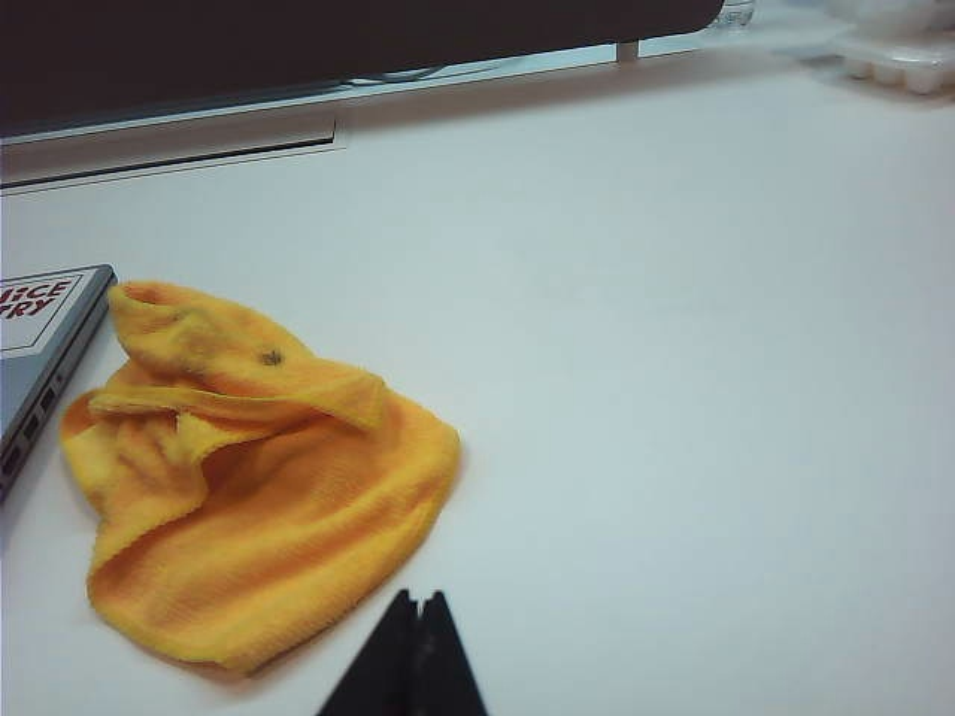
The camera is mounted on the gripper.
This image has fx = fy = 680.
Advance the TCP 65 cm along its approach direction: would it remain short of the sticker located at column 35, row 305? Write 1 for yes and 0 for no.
0

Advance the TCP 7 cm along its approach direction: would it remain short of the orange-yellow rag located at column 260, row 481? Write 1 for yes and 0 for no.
1

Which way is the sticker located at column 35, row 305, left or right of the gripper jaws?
left

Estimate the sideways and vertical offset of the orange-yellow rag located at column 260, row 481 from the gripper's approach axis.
0.083 m to the left / 0.100 m down

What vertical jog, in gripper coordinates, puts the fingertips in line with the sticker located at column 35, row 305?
0.094 m down

